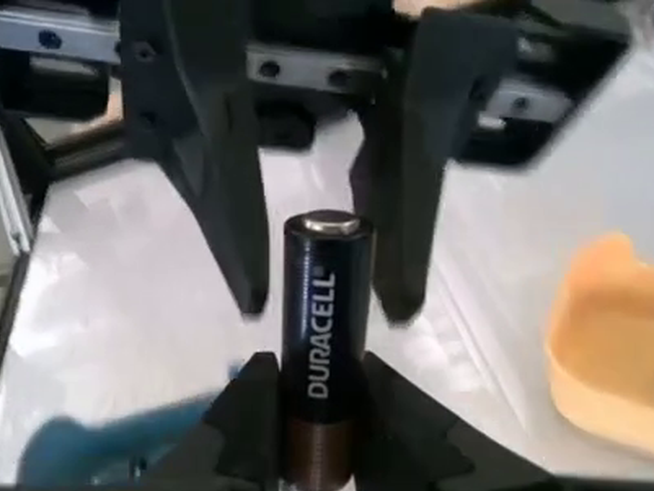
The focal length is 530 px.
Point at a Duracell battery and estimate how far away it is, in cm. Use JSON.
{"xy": [327, 261], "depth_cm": 8.3}
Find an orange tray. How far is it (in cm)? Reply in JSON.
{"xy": [628, 307], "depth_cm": 31.1}
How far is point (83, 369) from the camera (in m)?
0.42
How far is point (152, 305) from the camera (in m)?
0.44
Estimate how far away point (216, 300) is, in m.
0.43
